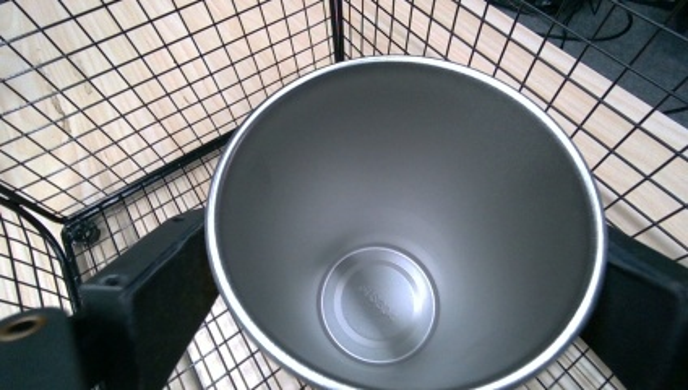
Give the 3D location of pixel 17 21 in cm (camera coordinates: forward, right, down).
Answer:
(31.4, -29.1, -15.4)

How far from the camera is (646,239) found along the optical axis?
19.3cm

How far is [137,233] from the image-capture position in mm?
206

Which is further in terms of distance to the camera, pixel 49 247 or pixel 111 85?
pixel 111 85

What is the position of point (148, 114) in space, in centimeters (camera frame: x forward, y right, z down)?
(25.5, -14.1, -5.8)

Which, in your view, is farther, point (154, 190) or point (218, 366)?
point (154, 190)

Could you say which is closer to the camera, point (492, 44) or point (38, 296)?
point (38, 296)

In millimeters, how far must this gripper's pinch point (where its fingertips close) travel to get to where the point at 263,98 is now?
177

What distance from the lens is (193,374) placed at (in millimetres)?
168

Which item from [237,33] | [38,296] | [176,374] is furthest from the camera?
[237,33]

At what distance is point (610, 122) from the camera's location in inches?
9.15

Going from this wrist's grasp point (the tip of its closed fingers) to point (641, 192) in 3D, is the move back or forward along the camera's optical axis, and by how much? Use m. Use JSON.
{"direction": "forward", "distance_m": 0.093}

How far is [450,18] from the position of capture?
29.1 cm

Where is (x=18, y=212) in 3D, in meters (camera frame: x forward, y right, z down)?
(0.183, -0.170, 0.009)

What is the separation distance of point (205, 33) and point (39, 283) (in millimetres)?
218

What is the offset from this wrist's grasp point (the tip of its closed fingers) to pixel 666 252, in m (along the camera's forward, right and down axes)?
(0.075, 0.164, 0.024)

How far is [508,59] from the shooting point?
0.27 metres

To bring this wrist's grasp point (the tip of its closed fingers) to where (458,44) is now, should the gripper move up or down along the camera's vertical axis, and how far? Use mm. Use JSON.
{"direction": "up", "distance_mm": 124}

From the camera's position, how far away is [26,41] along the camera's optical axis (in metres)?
0.30

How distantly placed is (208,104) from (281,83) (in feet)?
0.18

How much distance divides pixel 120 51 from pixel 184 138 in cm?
12.1

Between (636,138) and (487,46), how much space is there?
0.12 metres

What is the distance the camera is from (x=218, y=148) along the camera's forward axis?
0.23 meters

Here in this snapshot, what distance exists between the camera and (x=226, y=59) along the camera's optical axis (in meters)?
0.28

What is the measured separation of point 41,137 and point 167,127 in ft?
0.30

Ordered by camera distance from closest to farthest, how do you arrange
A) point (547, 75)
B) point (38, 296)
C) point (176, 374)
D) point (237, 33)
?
point (176, 374), point (38, 296), point (547, 75), point (237, 33)

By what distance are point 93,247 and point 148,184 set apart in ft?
0.15
